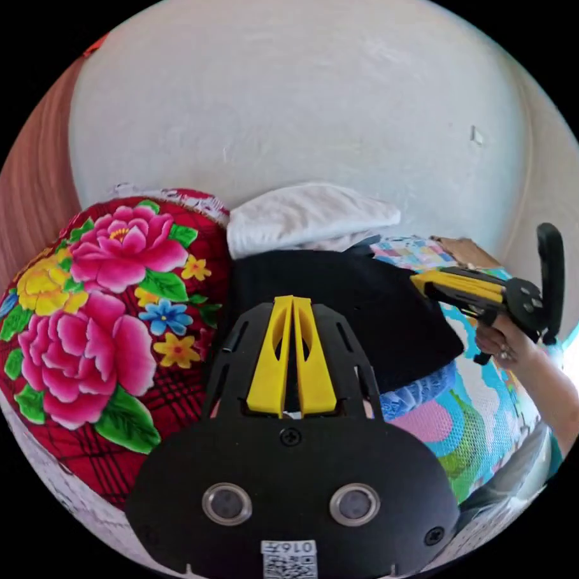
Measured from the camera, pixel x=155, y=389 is 15.4cm away.
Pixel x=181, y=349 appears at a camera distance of 21.0cm.
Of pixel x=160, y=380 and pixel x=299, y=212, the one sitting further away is pixel x=299, y=212.
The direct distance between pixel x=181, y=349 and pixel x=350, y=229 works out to 35.4cm.
